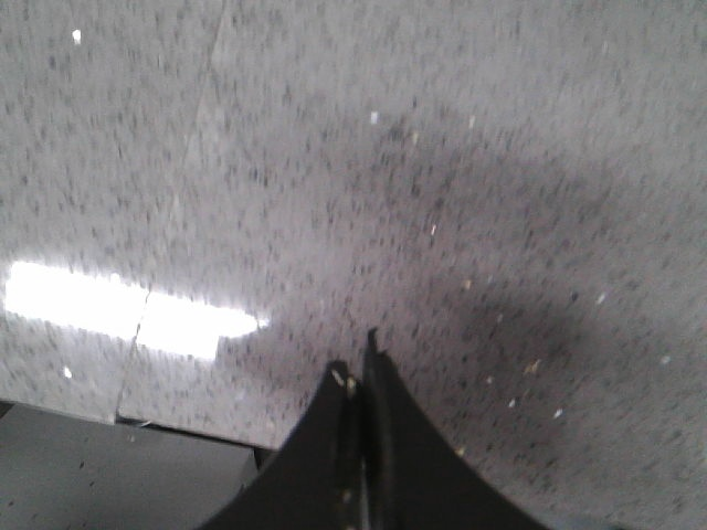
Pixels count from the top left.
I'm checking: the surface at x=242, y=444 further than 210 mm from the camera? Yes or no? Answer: Yes.
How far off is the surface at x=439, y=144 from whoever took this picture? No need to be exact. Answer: 234 mm.
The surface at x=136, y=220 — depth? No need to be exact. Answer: 225 mm.
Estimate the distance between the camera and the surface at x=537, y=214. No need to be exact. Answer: 235 mm.
